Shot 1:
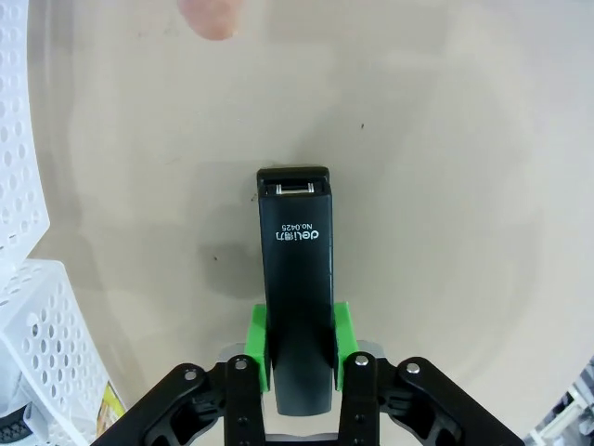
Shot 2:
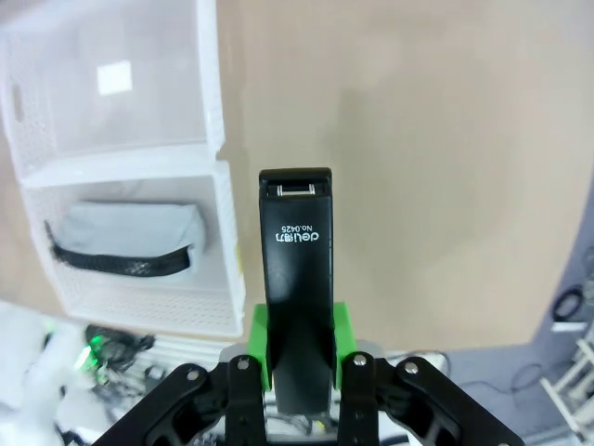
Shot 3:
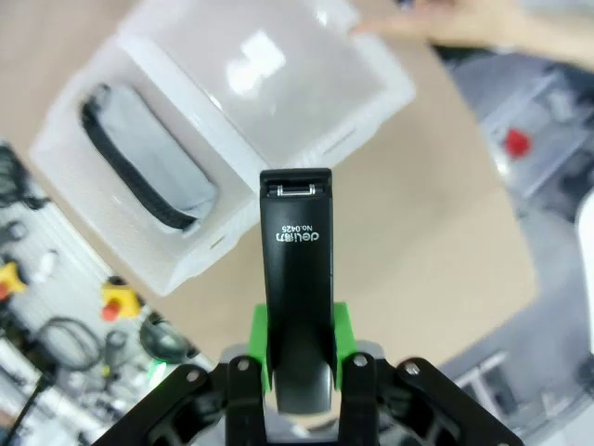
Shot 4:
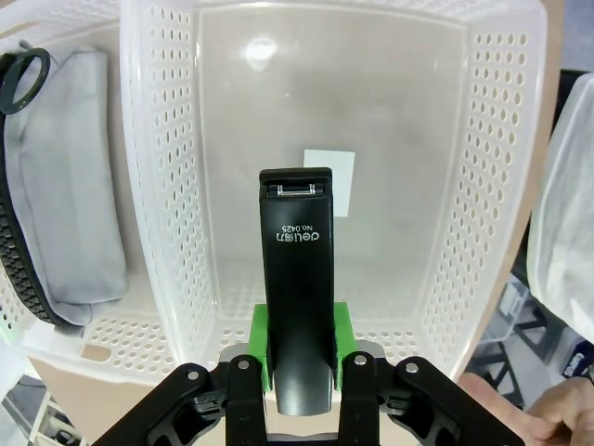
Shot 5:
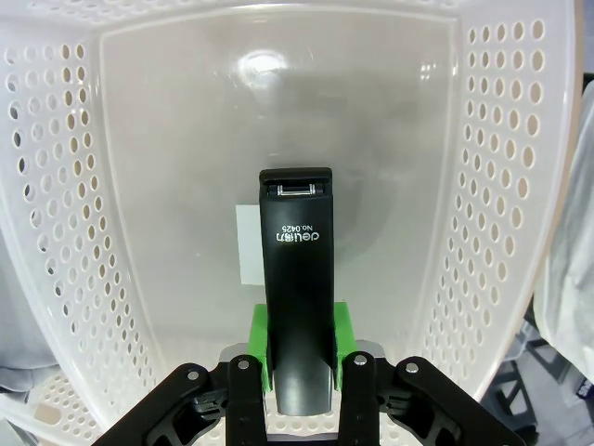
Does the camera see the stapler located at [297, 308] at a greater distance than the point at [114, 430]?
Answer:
yes
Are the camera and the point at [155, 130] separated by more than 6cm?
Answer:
yes
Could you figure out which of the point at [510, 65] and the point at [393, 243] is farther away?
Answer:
point at [393, 243]
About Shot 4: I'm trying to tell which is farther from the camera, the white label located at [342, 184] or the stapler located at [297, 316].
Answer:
white label
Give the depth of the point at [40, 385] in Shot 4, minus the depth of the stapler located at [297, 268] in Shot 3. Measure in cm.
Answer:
175.0
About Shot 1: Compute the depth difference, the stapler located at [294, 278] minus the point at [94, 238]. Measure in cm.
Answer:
-4.1
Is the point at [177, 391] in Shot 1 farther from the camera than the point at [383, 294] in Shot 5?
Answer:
no
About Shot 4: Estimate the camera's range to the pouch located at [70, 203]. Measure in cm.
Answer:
21.2
